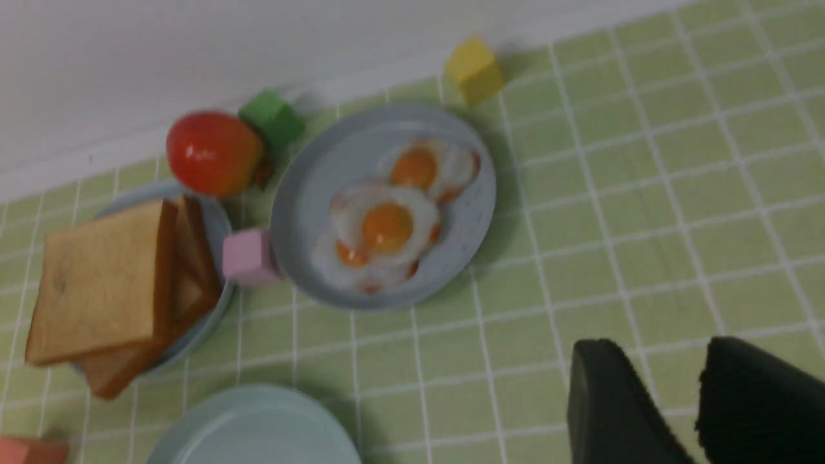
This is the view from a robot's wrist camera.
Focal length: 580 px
Input: Please state which is smaller in reality, the fried egg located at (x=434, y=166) or the plate located at (x=336, y=163).
Output: The fried egg
Input: Keeping the bread slice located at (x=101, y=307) where it is, which way must the plate located at (x=336, y=163) be moved to reach it, right or left?
Output: Left
Input: The bread slice is the target. Which way does the fried egg have to move in the image to reach it, right or left?
Output: Left
Input: To get to the fried egg, does the bread slice need to travel up or down in the frame?
Output: Up
Input: Toward the bread slice in the image: is the plate located at (x=336, y=163) moved up or down?
Output: Down
